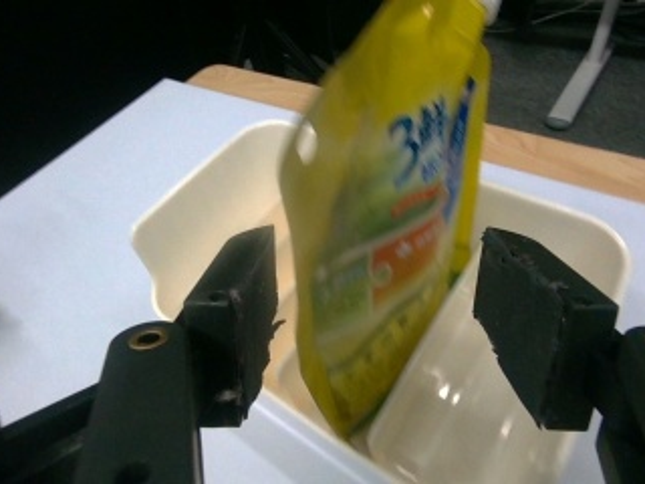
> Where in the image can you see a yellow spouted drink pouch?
x=392, y=202
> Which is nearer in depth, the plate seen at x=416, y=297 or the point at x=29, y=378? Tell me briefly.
I can't answer that: there isn't a plate in the photo.
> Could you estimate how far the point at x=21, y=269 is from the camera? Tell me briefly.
It's roughly 0.381 meters from the lens.
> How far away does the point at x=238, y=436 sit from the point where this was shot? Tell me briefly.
Roughly 0.257 meters from the viewpoint.
